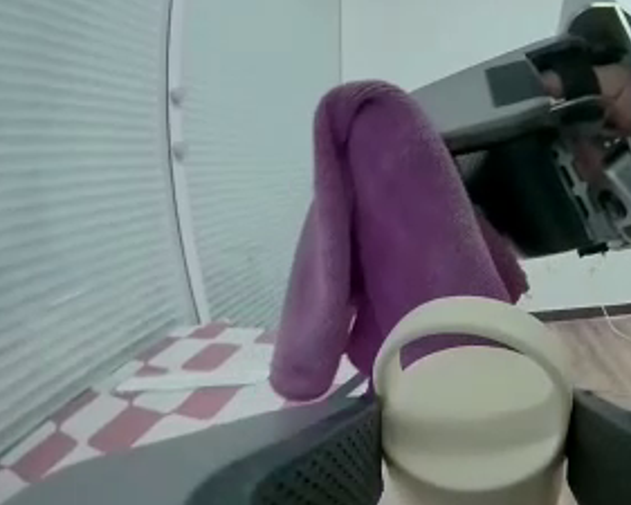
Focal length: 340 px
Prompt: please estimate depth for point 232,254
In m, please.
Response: 0.891 m

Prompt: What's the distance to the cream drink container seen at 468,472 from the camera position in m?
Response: 0.072 m

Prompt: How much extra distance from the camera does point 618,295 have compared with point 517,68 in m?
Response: 1.404 m

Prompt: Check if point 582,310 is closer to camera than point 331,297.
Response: nope

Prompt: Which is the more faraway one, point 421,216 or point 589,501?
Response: point 421,216

